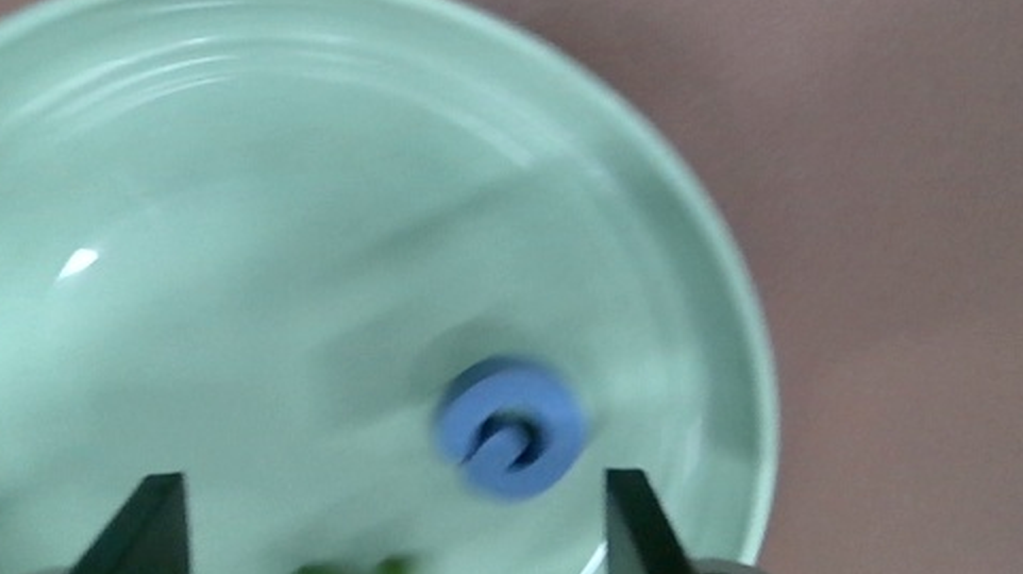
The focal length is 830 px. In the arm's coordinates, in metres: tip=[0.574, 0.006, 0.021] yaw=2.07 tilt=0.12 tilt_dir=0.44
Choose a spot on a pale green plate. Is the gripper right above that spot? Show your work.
Pale green plate: pixel (200, 222)
Going straight down, the gripper lands at: (401, 435)
Error right in the picture ≈ -0.041 m
Error up in the picture ≈ 0.051 m
Picture right, in the arm's axes = (cos(yaw), sin(yaw)) = (cos(2.07), sin(2.07)) = (-0.479, 0.878)
Picture up, in the arm's axes = (-sin(yaw), cos(yaw)) = (-0.878, -0.479)
Move = error right × picture right + error up × picture up = -0.041 × (-0.479, 0.878) + 0.051 × (-0.878, -0.479) = (-0.025, -0.060) m
Goal = tip + move = (0.574, 0.006) + (-0.025, -0.060) = (0.549, -0.054) m
Length of the move = √((-0.025)² + (-0.060)²) = 0.065 m
Lined up (within 0.02 m)? 0.065 ≥ 0.02, so no
